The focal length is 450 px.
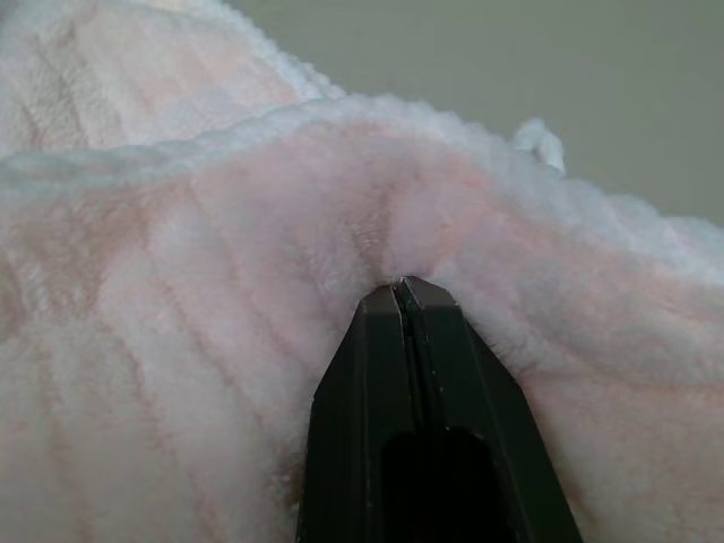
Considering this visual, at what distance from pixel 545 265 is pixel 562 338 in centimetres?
1.4

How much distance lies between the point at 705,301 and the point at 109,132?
13.0cm

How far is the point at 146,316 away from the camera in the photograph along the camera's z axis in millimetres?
79

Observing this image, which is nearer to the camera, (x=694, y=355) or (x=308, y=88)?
(x=694, y=355)

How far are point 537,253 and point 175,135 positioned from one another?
84mm

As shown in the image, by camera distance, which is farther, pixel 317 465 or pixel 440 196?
pixel 440 196

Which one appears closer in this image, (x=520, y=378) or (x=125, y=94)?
(x=520, y=378)

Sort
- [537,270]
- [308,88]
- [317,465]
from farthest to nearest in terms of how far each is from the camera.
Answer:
1. [308,88]
2. [537,270]
3. [317,465]

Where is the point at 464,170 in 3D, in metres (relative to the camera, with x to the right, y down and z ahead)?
(0.022, -0.020, 0.093)

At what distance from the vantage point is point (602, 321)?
0.076 m

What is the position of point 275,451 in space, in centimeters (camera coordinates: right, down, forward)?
(-1.3, 2.8, 6.7)

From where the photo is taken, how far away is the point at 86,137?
0.106 meters

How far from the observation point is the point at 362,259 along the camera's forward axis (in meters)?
0.090

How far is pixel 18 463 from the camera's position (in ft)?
0.212

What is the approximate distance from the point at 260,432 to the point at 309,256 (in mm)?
35

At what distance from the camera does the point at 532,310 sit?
3.16 inches

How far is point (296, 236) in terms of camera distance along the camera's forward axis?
9.0cm

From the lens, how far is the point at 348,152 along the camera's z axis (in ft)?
0.315

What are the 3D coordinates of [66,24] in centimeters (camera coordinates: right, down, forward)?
(-8.6, -7.1, 12.9)

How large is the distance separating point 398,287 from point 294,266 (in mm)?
21

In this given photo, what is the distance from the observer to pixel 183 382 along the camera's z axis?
74 mm

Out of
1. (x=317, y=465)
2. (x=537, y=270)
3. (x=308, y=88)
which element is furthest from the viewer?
(x=308, y=88)
